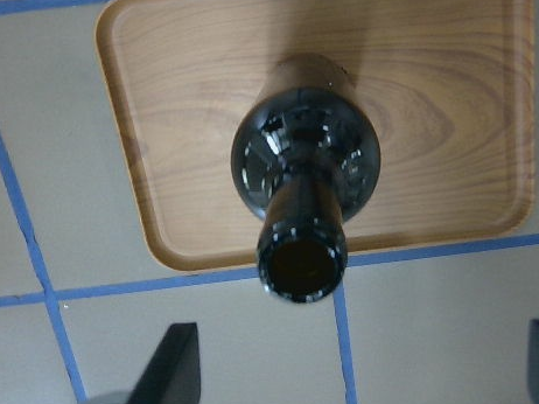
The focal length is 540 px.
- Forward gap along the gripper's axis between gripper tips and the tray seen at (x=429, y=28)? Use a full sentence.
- The axial distance from the jaws to the tray seen at (x=429, y=28) is 260 millimeters.
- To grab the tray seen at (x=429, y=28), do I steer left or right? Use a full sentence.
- Relative to my fingers, the tray seen at (x=429, y=28) is on my right.
